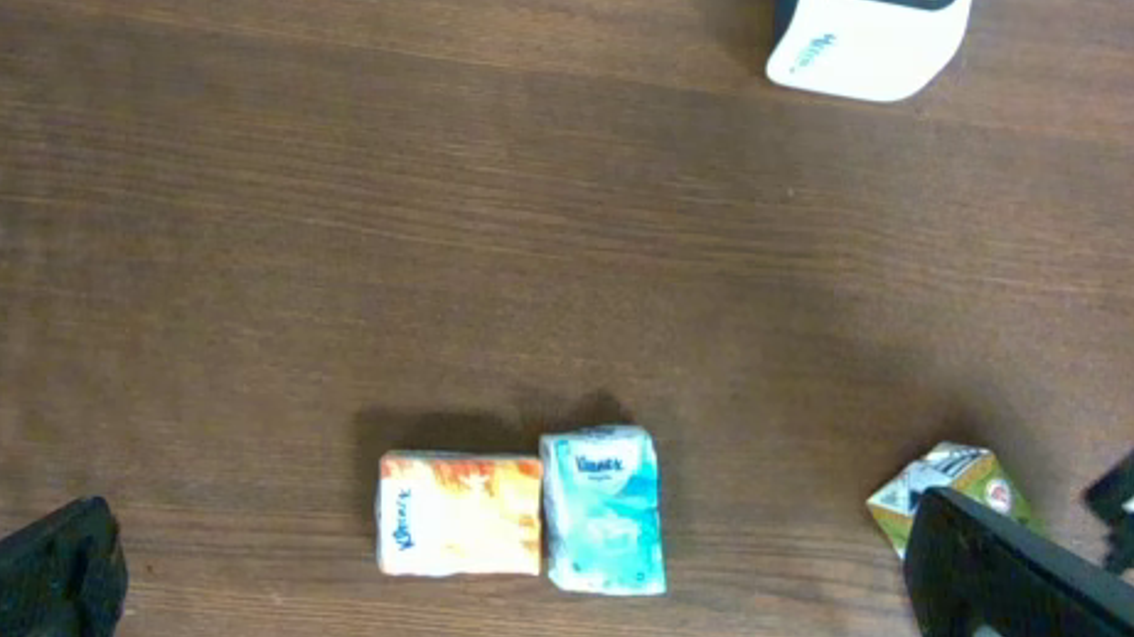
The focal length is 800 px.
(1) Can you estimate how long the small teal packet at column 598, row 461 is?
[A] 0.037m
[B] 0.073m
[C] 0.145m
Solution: [B]
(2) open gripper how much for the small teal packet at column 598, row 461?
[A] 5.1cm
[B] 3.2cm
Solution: [A]
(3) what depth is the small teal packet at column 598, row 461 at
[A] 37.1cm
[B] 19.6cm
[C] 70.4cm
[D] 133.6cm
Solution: [A]
